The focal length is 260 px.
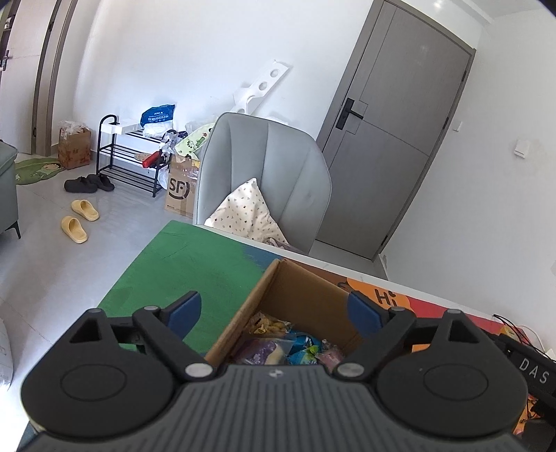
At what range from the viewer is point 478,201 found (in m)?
1.082

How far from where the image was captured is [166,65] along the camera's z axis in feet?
4.897

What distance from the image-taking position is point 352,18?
123.4 cm

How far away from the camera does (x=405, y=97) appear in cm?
146.4

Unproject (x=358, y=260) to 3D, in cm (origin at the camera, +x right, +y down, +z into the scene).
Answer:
(68.0, 22.6, 203.6)

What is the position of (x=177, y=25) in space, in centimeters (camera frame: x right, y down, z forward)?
(-71.1, -150.8, 133.1)

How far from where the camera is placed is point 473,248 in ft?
3.413

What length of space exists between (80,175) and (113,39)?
1.190 metres

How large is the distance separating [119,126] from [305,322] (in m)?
1.892

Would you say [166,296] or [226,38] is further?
[226,38]

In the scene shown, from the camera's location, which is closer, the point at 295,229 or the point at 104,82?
the point at 295,229

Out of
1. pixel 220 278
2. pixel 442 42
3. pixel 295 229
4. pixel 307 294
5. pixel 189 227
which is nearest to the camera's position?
pixel 307 294

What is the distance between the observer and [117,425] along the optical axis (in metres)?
0.035

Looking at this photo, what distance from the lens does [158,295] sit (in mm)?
296

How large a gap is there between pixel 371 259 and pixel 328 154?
0.971m

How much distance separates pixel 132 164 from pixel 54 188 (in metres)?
0.696

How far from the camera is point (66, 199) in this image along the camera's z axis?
54.59 inches

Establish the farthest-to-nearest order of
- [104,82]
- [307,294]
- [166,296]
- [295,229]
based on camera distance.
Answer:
[104,82], [295,229], [166,296], [307,294]

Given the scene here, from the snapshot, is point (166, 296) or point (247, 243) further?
point (247, 243)

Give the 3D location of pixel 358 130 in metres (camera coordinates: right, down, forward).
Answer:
(0.578, -0.707, 1.629)

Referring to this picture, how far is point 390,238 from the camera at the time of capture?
1.984m

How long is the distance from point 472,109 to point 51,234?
2.787m

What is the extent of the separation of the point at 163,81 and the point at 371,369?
207.9 cm
